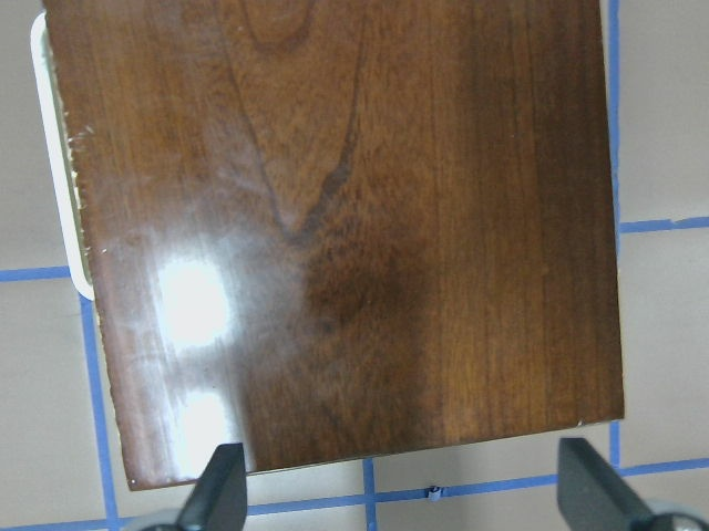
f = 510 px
- What is the distance between the camera and the spot at (507, 24)?
[A] 9.6 inches
[B] 3.9 inches
[C] 6.1 inches
- [A] 9.6 inches
- Estimate the camera's range to the spot at (287, 284).
[A] 2.7 inches
[B] 5.2 inches
[C] 1.4 inches
[D] 9.9 inches
- [D] 9.9 inches
- Where along the depth axis is the spot at (595, 475), counting from the camera?
[A] 1.4 inches
[B] 2.6 inches
[C] 8.9 inches
[D] 4.8 inches
- [D] 4.8 inches
